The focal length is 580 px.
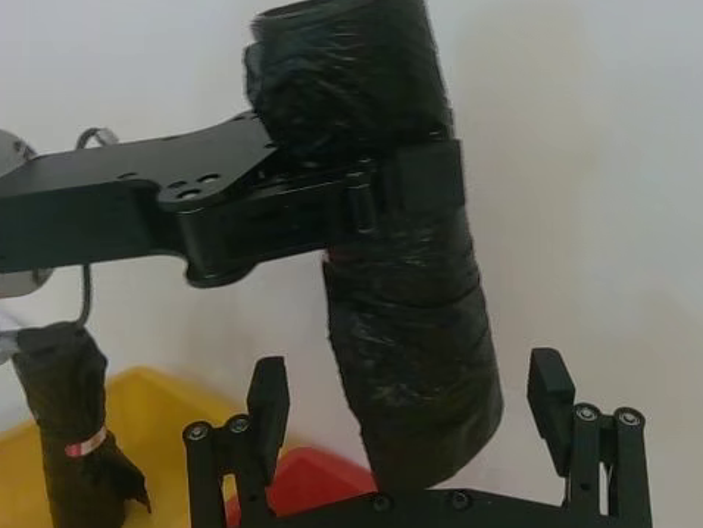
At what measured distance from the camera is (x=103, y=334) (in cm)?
59.0

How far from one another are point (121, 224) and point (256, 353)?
0.942 feet

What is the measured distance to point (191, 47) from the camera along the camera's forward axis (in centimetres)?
38.9

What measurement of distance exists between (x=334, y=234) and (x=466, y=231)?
0.045m

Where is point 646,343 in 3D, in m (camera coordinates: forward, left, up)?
(0.258, -0.135, -0.036)

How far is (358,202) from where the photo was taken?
0.496 feet

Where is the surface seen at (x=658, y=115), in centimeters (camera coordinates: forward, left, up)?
(22.7, -12.6, 6.1)

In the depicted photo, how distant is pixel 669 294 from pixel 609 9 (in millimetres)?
124

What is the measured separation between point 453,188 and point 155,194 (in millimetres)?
83

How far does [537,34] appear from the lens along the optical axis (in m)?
0.249

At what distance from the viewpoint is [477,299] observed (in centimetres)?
18.3

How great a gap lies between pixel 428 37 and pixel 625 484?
12.0 cm

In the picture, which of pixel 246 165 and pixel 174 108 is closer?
pixel 246 165

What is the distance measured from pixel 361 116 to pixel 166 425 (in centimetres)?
42.0

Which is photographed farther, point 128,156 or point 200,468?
point 128,156

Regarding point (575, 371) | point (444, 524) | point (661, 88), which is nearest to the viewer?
point (444, 524)

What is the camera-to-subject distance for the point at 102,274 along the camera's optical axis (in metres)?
0.552

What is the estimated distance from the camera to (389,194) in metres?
0.157

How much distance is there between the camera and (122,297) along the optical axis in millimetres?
543

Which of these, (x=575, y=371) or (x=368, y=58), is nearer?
(x=368, y=58)

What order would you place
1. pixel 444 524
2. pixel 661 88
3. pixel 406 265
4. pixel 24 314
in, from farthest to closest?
pixel 24 314 > pixel 661 88 > pixel 406 265 > pixel 444 524

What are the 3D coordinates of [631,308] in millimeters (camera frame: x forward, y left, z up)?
(257, -128, -20)

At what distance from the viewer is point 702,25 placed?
0.680 feet
